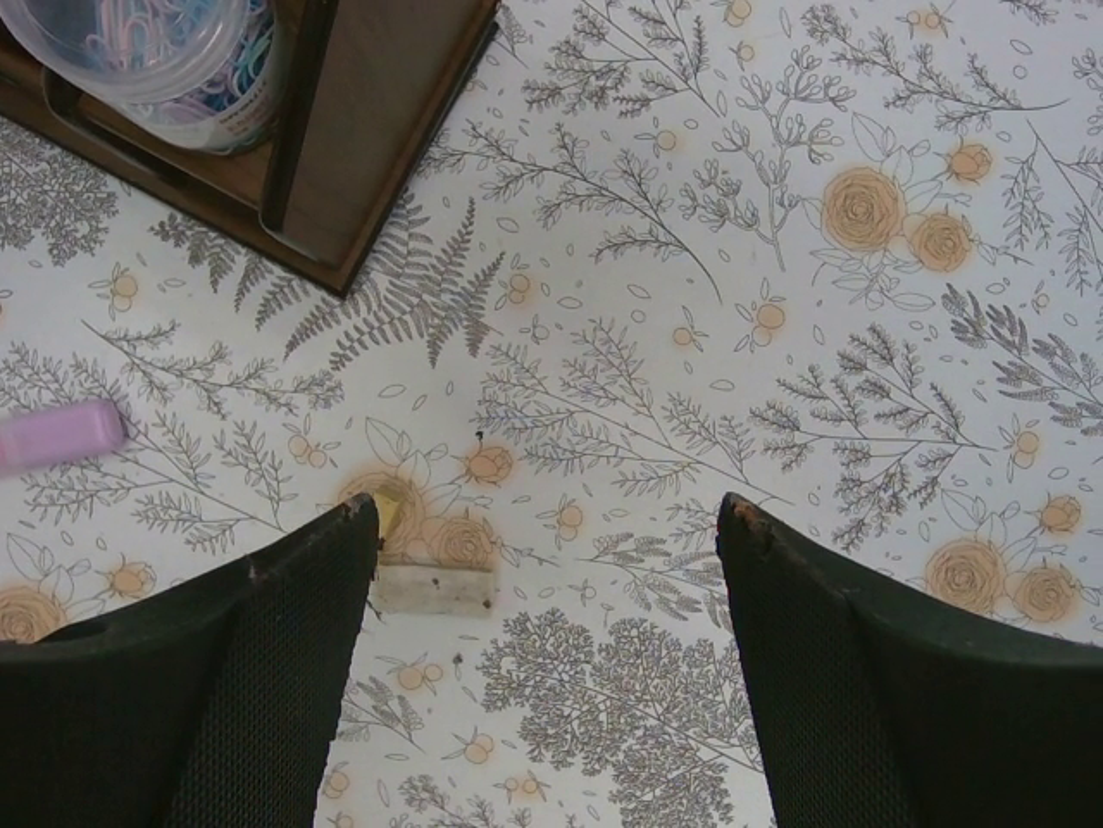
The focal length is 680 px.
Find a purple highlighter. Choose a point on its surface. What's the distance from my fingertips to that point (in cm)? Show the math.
Where the fingertips would meet: at (545, 509), depth ≈ 14.9 cm
Purple highlighter: at (87, 430), depth ≈ 28.7 cm
Ahead = object depth − fingertip depth = 28.7 − 14.9 = 13.8 cm
Right of the fingertips ≈ -19.8 cm
Down from the fingertips ≈ -1.5 cm
Straight-line distance = √(ahead² + right² + down²) = √(13.8² + (-19.8)² + (-1.5)²) = 24.2 cm
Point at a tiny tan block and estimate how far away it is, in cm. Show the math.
Pixel: (426, 590)
Edges: (432, 612), (433, 566)
Size in the image = √((433 − 432)² + (612 − 566)²) = 46 px
Actual size ≈ 2.1 cm
Distance from the camera = focal length × actual size ÷ size in the image = 680 × 2.1 ÷ 46 = 31.0 cm
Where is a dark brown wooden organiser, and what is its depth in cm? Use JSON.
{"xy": [381, 68], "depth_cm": 22.7}
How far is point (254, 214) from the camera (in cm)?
28.5
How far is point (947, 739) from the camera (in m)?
0.062
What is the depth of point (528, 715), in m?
0.318
